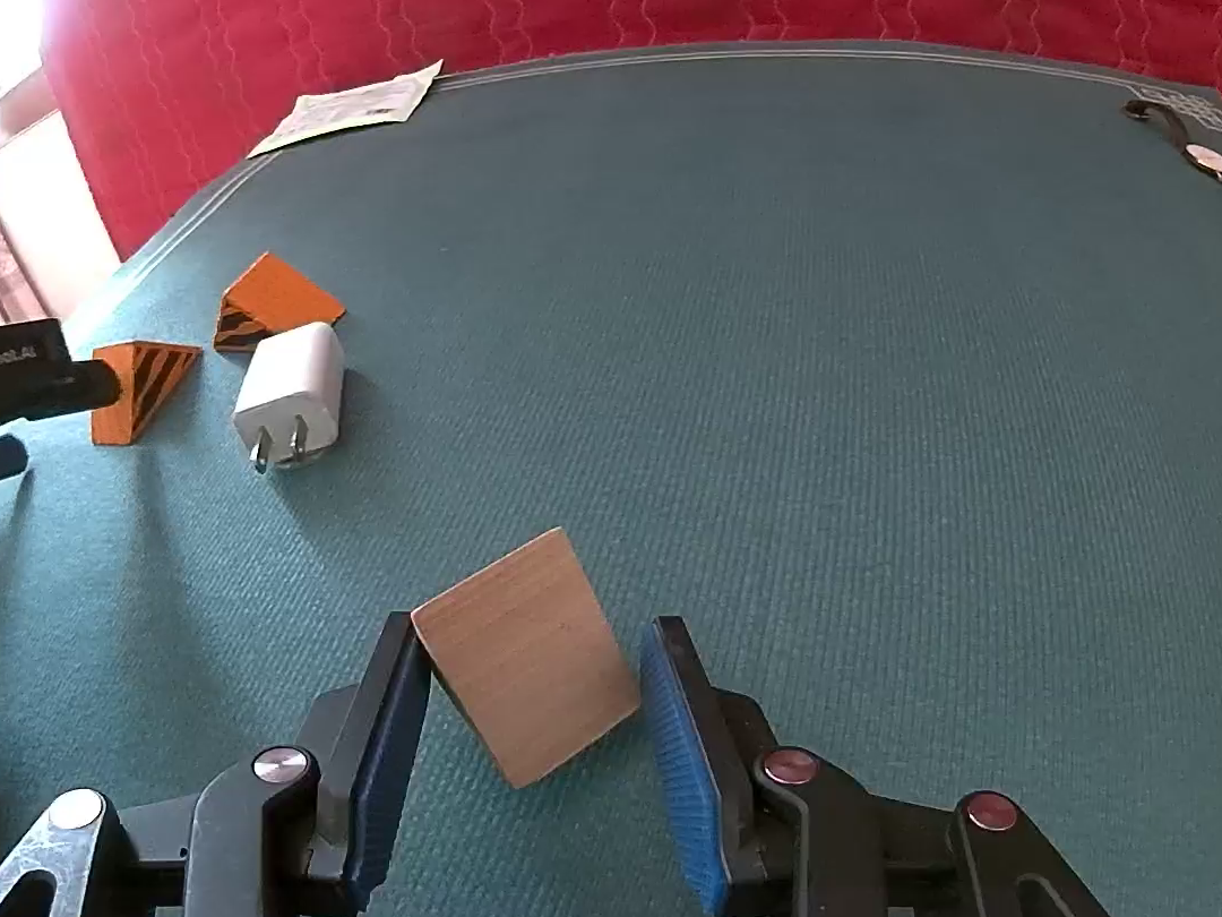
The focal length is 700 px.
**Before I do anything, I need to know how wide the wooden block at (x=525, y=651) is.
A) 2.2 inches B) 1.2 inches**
B

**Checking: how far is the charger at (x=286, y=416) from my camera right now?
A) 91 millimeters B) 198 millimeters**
B

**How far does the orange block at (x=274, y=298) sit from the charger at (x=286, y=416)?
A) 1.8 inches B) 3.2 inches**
B

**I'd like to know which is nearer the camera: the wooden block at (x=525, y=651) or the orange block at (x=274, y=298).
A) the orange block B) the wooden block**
B

